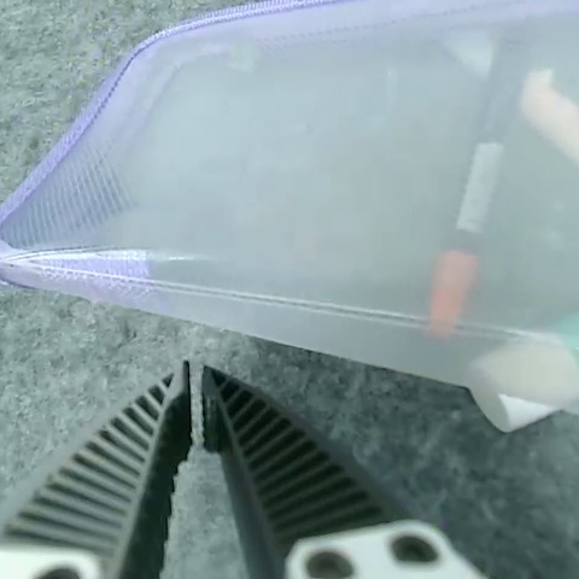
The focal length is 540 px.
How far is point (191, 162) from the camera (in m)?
0.199
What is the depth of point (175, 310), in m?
0.177
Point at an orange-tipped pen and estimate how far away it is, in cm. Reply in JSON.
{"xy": [451, 284], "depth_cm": 16.0}
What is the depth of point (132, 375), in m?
0.174
